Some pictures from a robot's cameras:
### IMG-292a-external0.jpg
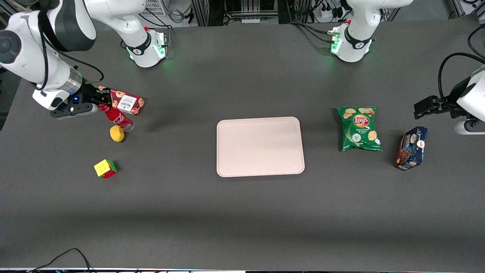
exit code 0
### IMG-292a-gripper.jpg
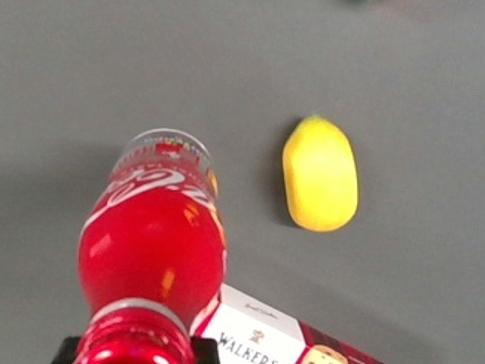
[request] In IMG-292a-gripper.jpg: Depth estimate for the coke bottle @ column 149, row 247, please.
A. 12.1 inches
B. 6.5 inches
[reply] B
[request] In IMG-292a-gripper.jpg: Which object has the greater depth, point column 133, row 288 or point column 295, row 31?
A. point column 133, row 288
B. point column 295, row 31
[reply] B
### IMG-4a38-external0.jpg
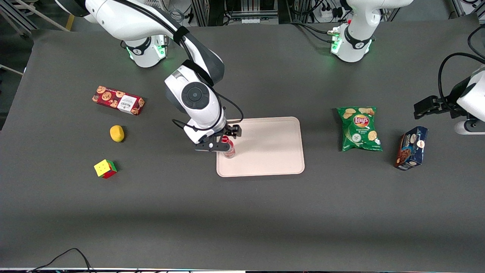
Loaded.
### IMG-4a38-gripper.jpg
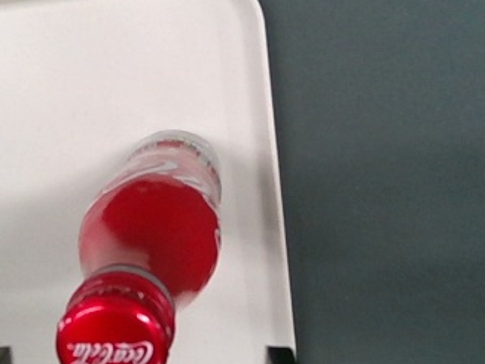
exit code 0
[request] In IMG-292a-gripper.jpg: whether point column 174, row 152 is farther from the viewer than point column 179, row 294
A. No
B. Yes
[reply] B
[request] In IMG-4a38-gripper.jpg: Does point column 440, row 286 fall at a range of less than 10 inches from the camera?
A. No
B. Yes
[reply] A
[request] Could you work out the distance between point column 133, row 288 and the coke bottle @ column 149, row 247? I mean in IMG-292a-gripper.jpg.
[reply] 0.6 inches.
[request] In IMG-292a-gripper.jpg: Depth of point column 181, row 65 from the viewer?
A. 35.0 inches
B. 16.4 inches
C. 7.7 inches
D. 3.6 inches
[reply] B
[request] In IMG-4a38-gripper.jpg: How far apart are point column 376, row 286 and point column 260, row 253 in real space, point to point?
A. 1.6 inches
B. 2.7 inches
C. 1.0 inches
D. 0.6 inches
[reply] B
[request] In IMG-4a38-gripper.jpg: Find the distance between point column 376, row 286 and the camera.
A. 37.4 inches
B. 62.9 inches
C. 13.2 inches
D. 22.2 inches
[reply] C
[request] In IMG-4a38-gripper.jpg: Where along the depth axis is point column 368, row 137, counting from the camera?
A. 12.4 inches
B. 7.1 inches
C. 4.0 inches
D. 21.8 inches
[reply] A
